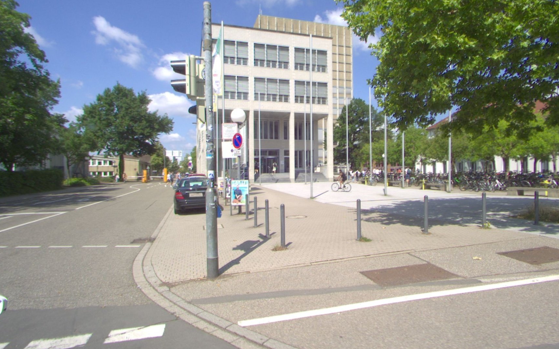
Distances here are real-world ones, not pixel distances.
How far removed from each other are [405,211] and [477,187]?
14.0 meters

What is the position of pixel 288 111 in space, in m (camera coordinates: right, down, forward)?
(1.25, -7.99, 41.89)

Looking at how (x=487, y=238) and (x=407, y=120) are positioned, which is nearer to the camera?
(x=487, y=238)

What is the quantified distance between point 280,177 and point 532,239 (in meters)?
37.1

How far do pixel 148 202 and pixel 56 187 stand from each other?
70.8ft

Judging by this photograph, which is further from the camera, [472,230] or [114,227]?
[114,227]

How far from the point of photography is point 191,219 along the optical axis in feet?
36.7

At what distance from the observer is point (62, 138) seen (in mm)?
42713

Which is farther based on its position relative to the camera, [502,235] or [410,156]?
[410,156]

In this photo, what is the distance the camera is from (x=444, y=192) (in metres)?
23.6

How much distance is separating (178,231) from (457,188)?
25465 mm

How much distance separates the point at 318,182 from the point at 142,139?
47.9 m

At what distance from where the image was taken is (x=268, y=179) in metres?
41.9

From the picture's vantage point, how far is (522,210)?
432 inches

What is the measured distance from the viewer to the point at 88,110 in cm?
6004

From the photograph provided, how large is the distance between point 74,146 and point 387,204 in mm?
43475

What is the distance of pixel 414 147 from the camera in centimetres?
3373

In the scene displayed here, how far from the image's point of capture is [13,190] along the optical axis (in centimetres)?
2542

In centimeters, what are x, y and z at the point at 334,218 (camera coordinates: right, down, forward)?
(181, 140, 1044)

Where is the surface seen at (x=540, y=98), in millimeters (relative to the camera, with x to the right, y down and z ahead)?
(8328, -2341, 9911)

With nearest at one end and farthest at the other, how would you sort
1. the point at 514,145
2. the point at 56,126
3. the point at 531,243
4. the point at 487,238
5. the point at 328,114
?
the point at 531,243, the point at 487,238, the point at 514,145, the point at 56,126, the point at 328,114

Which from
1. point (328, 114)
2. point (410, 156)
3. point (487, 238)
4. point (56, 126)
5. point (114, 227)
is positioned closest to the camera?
point (487, 238)

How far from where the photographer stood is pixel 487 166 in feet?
143
